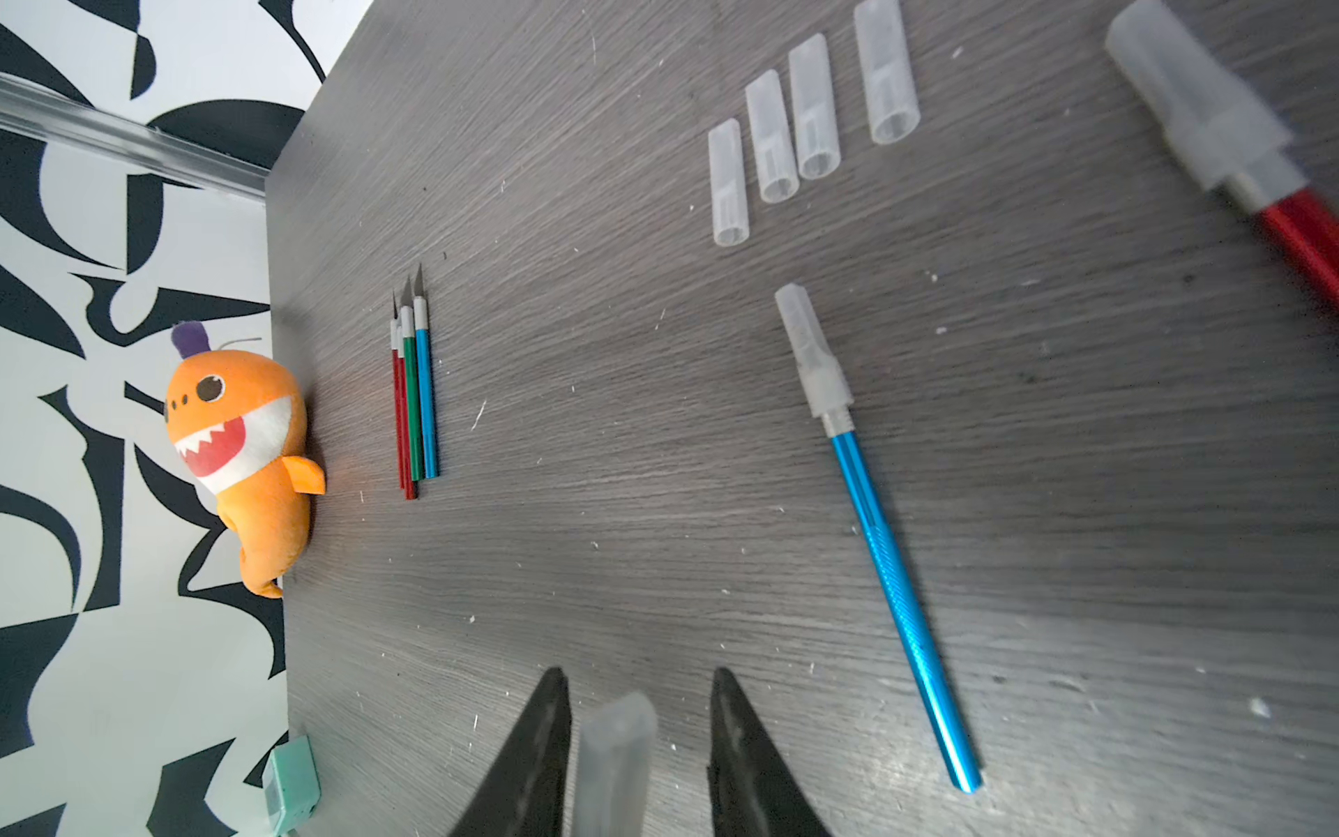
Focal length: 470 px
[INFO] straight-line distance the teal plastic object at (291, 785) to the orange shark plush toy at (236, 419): 0.340 metres
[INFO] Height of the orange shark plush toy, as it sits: 0.097 metres
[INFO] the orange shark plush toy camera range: 0.417 metres
